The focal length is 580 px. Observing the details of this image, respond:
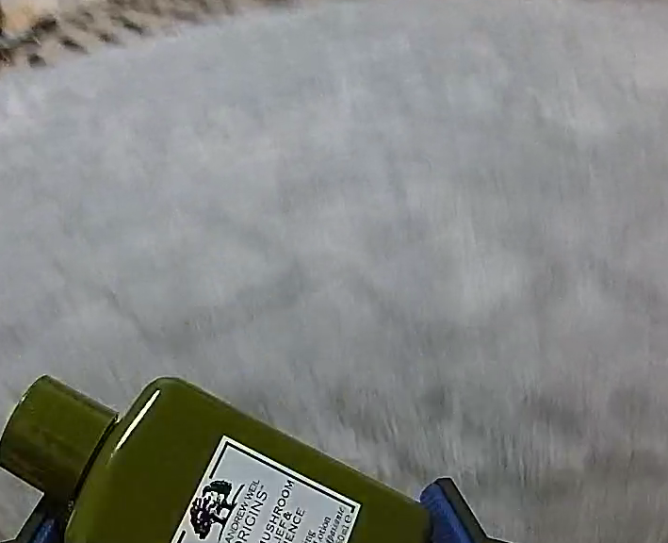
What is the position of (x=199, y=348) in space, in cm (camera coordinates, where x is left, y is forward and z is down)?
(4.6, 19.4, 2.6)

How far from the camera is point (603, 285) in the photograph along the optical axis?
0.616 ft

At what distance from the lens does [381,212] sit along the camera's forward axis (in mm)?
242

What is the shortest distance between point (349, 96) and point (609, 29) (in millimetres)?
320

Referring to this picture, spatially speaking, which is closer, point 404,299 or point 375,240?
point 404,299

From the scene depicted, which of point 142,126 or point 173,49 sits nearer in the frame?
point 142,126

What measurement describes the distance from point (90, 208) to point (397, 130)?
0.174m

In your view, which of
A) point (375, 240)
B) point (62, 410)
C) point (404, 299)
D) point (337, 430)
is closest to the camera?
point (62, 410)

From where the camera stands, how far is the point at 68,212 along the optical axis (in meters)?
0.305

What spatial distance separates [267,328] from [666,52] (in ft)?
1.493

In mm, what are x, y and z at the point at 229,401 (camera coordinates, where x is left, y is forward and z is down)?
(33, 178, 41)

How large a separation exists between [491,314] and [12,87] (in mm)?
740

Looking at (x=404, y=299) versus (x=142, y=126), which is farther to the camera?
(x=142, y=126)

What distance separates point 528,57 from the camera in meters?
0.410

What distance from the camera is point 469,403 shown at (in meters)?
0.168

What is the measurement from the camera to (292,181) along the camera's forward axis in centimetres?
27.8

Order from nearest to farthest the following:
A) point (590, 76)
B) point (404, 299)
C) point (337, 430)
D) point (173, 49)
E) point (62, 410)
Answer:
point (62, 410) < point (337, 430) < point (404, 299) < point (590, 76) < point (173, 49)

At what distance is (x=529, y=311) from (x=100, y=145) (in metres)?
0.326

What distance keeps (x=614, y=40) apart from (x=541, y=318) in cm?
40.8

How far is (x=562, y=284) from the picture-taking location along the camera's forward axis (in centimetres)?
19.1

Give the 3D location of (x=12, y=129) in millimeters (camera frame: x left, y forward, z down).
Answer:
(305, 493, -148)

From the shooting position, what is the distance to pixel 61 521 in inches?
3.46

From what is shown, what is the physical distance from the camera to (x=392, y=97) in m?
0.359
